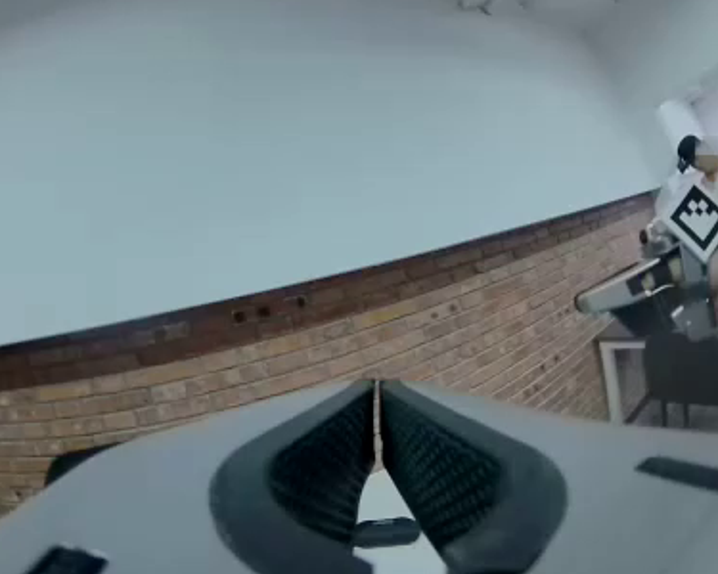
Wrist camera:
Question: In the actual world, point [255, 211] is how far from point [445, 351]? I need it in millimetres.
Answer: 814

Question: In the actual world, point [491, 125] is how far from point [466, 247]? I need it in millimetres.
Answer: 567

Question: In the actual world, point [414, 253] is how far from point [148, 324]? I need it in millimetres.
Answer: 851

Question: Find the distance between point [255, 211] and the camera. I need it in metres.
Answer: 0.760

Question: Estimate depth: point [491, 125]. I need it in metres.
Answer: 1.077

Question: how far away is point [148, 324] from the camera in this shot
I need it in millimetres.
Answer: 776

